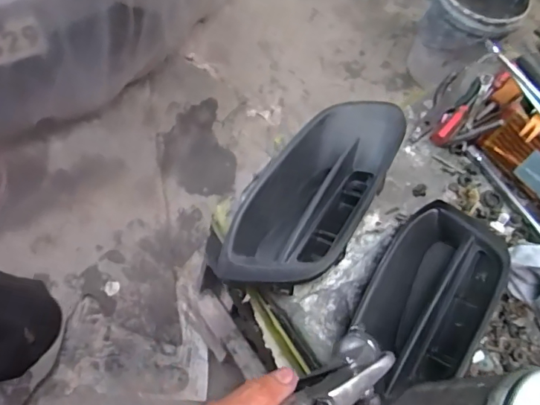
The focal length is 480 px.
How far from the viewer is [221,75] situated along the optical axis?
1.709m

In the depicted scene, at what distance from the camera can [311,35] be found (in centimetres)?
187.4

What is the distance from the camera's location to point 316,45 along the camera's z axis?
1.870 metres

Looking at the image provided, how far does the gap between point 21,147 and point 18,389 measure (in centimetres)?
71.4

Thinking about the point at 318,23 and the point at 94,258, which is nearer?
the point at 94,258

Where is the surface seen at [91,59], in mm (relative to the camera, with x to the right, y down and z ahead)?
(-476, -382, 1274)

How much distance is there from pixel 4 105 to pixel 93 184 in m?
0.316

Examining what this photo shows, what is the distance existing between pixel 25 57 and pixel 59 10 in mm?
159

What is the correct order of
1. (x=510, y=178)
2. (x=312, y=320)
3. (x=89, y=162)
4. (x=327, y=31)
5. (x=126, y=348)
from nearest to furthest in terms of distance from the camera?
(x=312, y=320), (x=510, y=178), (x=126, y=348), (x=89, y=162), (x=327, y=31)

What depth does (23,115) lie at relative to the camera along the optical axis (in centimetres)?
130.6

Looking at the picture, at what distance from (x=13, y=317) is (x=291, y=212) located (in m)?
0.369

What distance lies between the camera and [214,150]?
61.13 inches

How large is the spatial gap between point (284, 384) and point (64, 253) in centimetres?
119.5

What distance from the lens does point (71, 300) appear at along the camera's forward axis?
129.5 cm

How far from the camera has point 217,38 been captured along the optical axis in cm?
183.6

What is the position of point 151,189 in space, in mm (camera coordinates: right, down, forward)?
(-359, -39, 1445)

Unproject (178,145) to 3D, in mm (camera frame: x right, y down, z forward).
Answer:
(-296, -185, 1549)

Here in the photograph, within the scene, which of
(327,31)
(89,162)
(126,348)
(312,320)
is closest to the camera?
(312,320)

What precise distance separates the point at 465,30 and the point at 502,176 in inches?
39.49

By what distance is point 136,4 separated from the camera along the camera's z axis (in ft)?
4.278

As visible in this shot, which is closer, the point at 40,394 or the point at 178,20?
the point at 40,394

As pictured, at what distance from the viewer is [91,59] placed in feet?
4.172

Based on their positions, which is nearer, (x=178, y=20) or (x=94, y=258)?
(x=94, y=258)
